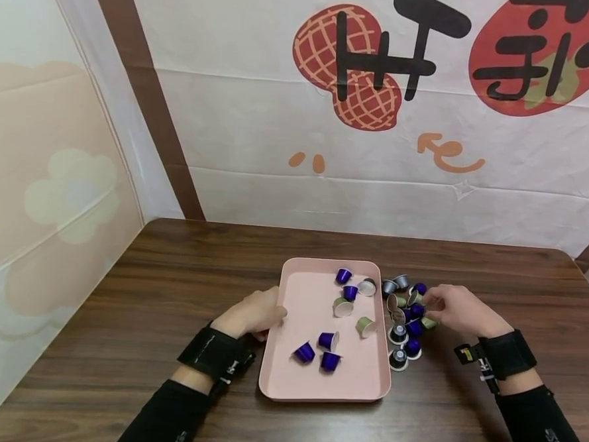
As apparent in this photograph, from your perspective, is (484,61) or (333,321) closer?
(484,61)

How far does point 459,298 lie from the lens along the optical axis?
0.45 meters

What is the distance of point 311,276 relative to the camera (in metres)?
0.63

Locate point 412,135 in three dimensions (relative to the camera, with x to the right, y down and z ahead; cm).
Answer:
(21.7, -17.6, 55.5)

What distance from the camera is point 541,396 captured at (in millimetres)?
356

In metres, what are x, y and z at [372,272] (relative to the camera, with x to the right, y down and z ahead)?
(0.153, 0.113, 0.609)

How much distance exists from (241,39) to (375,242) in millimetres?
512

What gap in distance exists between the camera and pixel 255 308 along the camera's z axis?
0.49 m

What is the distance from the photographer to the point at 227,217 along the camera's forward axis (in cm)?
76.9

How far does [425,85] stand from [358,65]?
0.12 m

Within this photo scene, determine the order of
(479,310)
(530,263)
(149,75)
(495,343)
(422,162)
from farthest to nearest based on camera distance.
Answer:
(530,263) → (422,162) → (149,75) → (479,310) → (495,343)

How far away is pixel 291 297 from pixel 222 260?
176 mm

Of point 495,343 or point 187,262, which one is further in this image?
point 187,262

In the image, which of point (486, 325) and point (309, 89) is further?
point (309, 89)

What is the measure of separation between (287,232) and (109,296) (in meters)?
0.34

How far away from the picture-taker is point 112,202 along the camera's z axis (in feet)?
2.06

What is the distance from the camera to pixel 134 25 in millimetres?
487

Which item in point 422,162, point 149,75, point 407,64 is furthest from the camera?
point 422,162

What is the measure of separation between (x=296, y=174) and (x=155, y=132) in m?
0.25

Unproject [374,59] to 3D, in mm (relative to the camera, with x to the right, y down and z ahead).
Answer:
(121, -276, 469)

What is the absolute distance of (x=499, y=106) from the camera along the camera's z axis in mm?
492

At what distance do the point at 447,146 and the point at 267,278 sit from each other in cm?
45.5

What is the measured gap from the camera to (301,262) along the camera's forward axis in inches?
25.07
